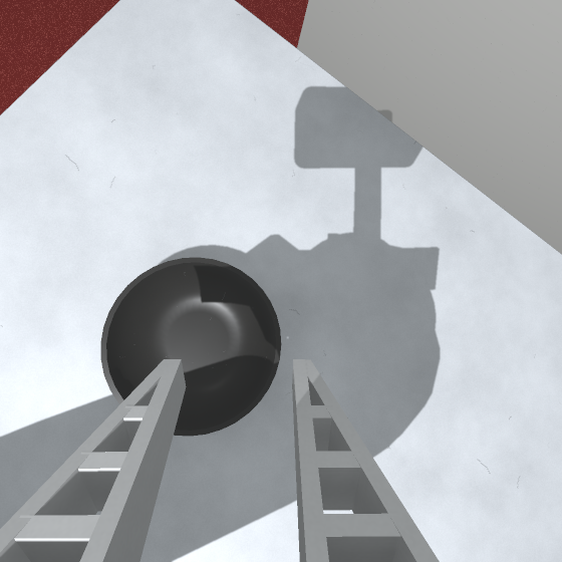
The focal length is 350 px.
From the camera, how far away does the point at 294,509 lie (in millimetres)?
222

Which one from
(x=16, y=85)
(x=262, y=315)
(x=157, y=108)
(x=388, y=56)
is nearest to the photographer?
(x=262, y=315)

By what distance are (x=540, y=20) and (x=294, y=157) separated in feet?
1.291

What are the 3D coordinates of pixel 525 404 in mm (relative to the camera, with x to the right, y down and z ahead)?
(175, 89, 254)

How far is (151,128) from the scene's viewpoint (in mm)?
240

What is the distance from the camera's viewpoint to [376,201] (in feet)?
0.845

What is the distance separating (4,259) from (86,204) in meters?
0.058

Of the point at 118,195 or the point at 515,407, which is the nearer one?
the point at 118,195

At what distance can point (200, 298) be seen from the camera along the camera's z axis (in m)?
0.225

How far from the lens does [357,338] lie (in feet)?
0.794

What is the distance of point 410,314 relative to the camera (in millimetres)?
250

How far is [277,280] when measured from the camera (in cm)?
23.9

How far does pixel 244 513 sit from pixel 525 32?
585mm

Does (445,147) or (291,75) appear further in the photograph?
(445,147)

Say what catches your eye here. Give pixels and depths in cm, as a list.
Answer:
- bowl [199,332]: 22.3 cm

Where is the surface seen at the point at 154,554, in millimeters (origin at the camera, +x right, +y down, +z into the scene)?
(-74, 160, 207)

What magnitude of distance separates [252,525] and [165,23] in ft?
1.119

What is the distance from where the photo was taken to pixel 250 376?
0.706 ft
